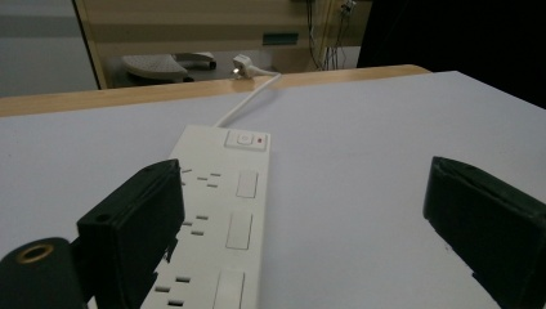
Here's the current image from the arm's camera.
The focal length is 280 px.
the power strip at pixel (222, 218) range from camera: 19.1 cm
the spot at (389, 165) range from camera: 30.3 cm
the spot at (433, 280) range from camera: 19.8 cm
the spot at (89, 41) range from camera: 114.8 cm
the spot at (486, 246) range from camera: 7.1 cm
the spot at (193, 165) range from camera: 23.0 cm
